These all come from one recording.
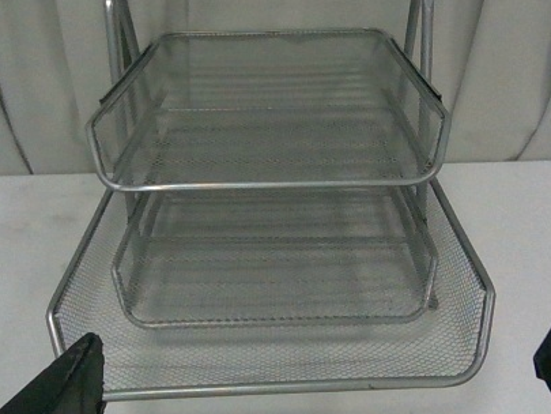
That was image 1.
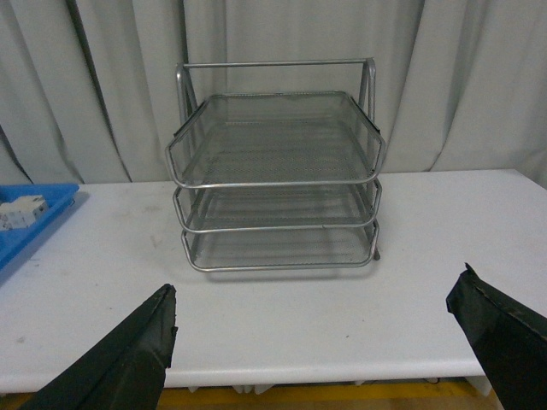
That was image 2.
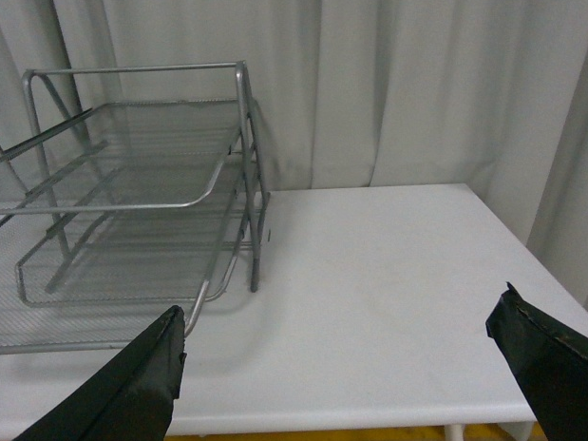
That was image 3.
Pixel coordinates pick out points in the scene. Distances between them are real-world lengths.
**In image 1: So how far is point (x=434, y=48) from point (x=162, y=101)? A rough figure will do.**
0.33 meters

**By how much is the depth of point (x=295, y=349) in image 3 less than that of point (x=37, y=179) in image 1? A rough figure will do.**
0.30 meters

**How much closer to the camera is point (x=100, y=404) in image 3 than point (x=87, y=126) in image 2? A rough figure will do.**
0.59 meters

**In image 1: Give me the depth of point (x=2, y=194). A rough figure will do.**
0.68 meters

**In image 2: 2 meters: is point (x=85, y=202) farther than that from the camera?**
No

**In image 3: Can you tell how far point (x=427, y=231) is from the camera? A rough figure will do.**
0.60 meters

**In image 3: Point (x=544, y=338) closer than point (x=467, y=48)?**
Yes

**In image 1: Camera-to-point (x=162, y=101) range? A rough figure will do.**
0.64 meters

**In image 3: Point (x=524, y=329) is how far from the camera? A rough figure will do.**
0.09 meters

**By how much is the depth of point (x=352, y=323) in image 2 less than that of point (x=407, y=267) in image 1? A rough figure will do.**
0.11 meters

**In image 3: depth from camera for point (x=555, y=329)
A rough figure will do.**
0.08 meters

